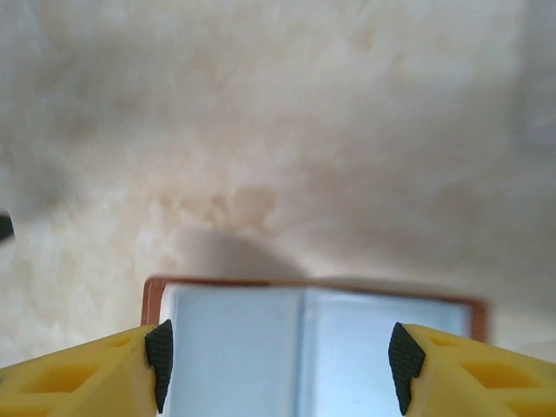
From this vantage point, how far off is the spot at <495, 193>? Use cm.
15.1 cm
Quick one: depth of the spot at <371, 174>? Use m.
0.170 m
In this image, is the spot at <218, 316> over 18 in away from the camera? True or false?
False
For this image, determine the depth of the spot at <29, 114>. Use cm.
25.7 cm
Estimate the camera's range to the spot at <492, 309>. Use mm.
147 mm
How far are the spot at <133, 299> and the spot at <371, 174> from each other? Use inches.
6.2 in
